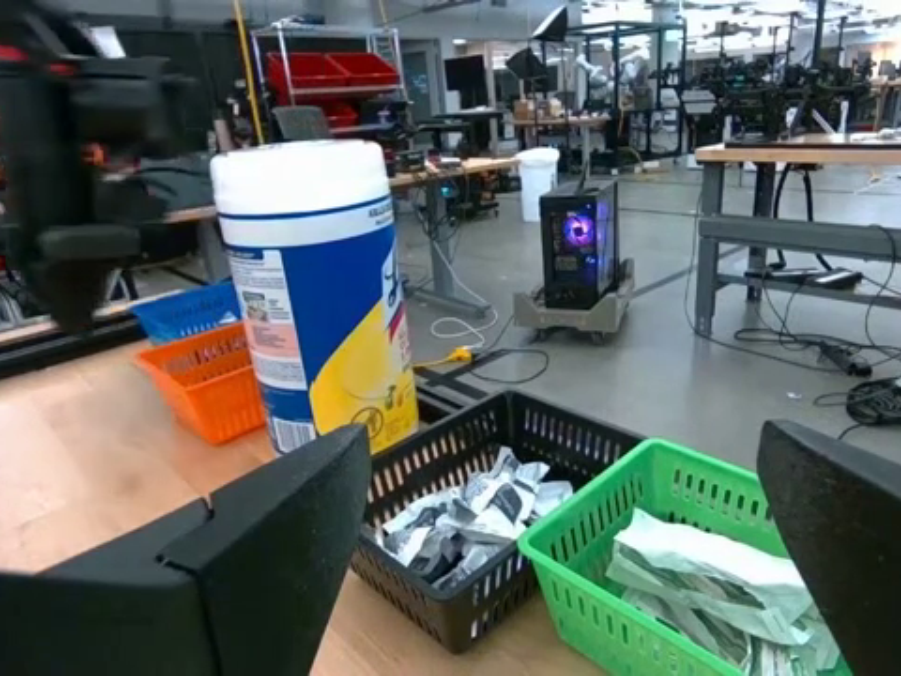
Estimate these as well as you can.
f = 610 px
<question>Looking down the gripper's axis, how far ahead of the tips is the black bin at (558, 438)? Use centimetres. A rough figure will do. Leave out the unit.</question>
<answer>24</answer>
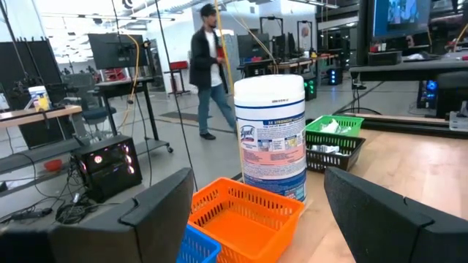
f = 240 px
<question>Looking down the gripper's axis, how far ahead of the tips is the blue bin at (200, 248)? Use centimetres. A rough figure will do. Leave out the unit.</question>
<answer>11</answer>
